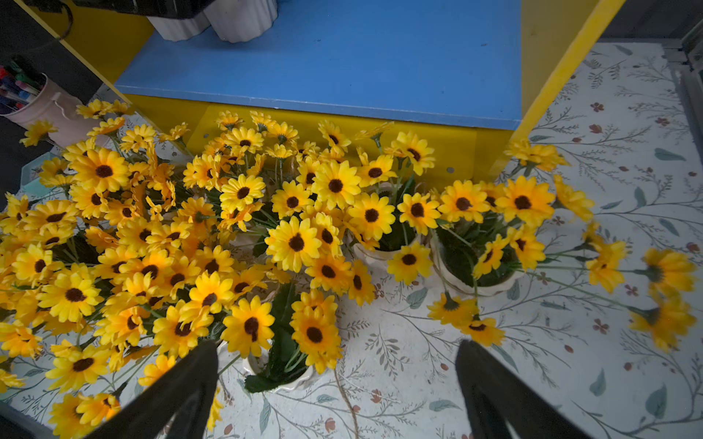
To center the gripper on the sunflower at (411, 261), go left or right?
Right.
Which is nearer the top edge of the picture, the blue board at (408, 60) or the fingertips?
The blue board at (408, 60).
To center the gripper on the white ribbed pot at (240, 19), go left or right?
Left.
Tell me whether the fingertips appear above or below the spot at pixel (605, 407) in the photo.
Above.
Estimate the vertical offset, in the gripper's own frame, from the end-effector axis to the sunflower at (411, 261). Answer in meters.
0.036m down.
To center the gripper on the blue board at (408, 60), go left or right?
Right.
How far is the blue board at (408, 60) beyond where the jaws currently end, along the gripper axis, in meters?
0.245m.
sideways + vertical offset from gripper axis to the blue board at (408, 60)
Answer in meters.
0.071m right, 0.109m up.
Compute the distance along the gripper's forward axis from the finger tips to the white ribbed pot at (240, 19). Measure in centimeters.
31.1cm.
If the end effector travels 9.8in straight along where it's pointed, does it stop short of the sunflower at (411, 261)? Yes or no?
No.
